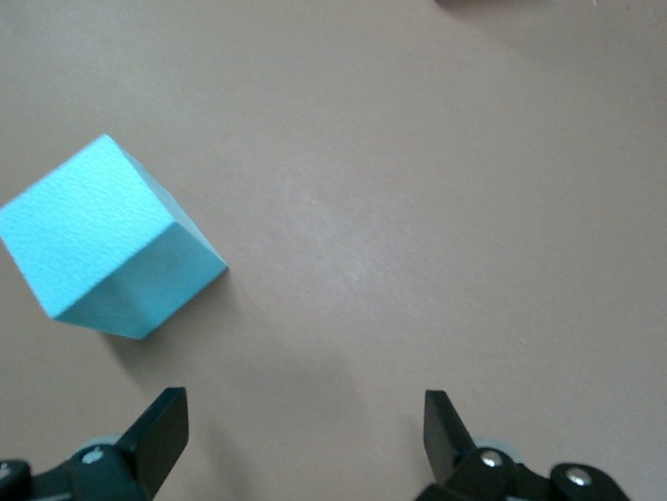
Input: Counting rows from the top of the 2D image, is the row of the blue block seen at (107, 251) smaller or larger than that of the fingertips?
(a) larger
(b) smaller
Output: b
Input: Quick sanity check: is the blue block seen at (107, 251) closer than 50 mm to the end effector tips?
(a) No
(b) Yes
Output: a
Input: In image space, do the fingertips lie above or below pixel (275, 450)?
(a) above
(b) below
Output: a
